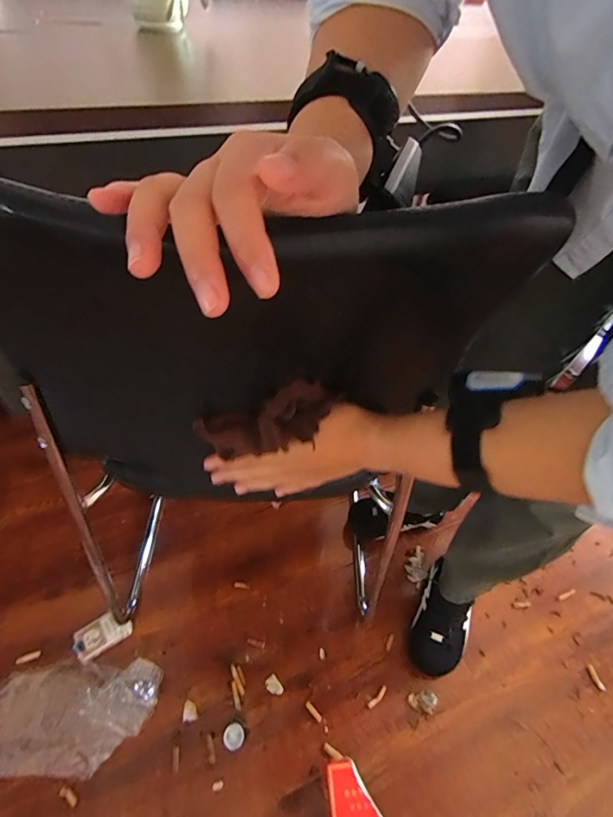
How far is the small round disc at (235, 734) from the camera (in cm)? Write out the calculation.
Endpoints: (233, 721), (233, 752)
Real size ≈ 5.2 cm
Size in the image = 752 - 721 = 31 px
Focal length ≈ 420 px
Distance from the camera = focal length × real size / size in the image = 420 × 5.2 / 31 = 70.5 cm
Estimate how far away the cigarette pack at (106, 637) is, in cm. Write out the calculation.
Endpoints: (75, 655), (131, 620)
Real size ≈ 12.4 cm
Size in the image = √((131 - 75)² + (655 - 620)²) = 66 px
Distance from the camera = focal length × real size / size in the image = 420 × 12.4 / 66 = 78.9 cm
